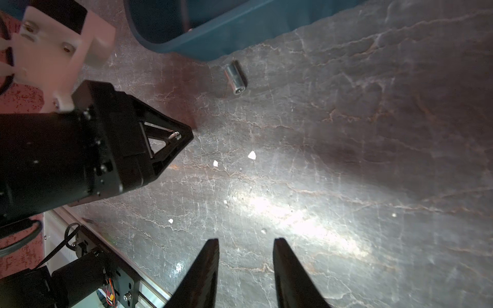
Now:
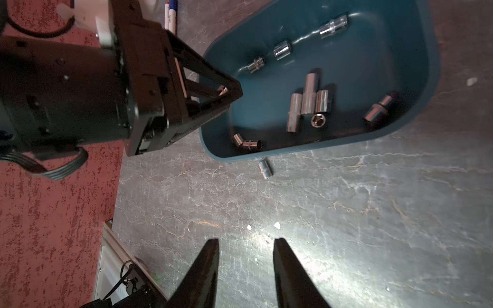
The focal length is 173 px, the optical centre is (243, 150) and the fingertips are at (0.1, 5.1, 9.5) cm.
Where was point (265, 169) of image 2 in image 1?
[234, 76]
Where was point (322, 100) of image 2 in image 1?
out of view
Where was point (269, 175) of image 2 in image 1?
[241, 85]
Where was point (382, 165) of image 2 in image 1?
[408, 44]
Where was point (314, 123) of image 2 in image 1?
out of view
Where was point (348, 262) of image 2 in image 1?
[344, 188]
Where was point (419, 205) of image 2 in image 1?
[455, 96]
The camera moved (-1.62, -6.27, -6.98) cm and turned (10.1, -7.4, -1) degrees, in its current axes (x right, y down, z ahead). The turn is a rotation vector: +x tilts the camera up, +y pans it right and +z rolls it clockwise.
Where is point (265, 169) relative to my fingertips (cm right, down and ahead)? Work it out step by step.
Same point in image 1: (234, 76)
Lens distortion: small, but non-square pixels can throw off triangulation
Depth ≈ 25.1 cm
Right of the camera ≈ 3.2 cm
Down from the camera ≈ 2.5 cm
From the fingertips = (right, down, depth) - fingertips = (3.2, 2.5, 25.1) - (0.1, 5.1, 9.5) = (3.1, -2.6, 15.6) cm
Between the fingers? no
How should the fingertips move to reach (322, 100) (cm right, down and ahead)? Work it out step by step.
Same point in image 1: out of view, so can't triangulate
Depth ≈ 20.7 cm
Right of the camera ≈ 9.5 cm
Down from the camera ≈ -5.6 cm
From the fingertips = (right, down, depth) - fingertips = (9.5, -5.6, 20.7) - (0.1, 5.1, 9.5) = (9.4, -10.7, 11.2) cm
Between the fingers? no
